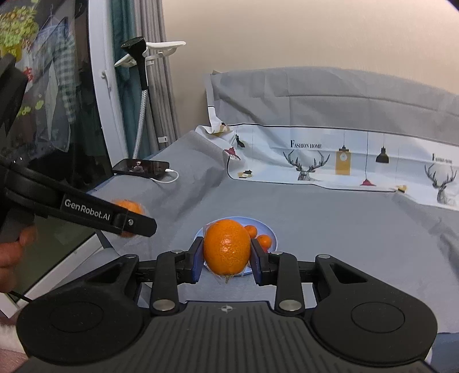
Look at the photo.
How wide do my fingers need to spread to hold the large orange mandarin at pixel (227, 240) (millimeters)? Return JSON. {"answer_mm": 27}
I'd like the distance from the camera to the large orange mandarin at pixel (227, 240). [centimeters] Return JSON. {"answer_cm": 11.8}
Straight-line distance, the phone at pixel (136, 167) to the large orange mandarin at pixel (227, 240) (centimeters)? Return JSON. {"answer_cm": 50.3}
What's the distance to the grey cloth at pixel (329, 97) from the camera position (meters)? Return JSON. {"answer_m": 0.688}
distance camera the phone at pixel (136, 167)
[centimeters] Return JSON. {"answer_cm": 54.5}
